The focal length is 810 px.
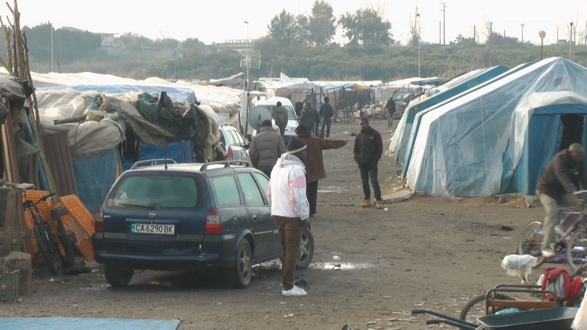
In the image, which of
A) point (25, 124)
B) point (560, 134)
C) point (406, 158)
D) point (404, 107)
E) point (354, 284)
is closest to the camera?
point (354, 284)

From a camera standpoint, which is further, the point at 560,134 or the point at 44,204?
the point at 560,134

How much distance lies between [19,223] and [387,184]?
14601 mm

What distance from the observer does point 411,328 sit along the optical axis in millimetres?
7379

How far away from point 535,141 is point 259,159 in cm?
692

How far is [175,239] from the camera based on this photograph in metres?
8.95

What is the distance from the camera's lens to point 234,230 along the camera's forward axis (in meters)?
9.20

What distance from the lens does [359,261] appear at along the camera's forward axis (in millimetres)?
11680

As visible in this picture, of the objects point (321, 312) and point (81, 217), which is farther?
point (81, 217)

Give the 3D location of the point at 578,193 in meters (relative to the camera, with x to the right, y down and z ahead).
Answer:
(3.76, 0.38, 10.62)

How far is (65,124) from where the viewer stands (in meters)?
12.9

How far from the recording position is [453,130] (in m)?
19.5

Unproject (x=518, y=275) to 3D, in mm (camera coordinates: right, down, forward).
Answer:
(2114, 1037, 7586)

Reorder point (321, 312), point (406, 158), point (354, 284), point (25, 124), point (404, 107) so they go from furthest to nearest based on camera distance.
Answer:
point (404, 107)
point (406, 158)
point (25, 124)
point (354, 284)
point (321, 312)

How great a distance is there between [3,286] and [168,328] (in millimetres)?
2315

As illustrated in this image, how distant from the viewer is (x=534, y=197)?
1805 cm

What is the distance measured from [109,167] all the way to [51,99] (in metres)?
4.04

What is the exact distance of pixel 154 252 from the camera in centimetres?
898

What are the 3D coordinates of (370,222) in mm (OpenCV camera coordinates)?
(1489, 1128, 15680)

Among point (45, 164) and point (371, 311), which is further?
point (45, 164)

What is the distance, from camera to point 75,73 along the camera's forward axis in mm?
26375

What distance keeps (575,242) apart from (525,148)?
740cm

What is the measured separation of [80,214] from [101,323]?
4111mm
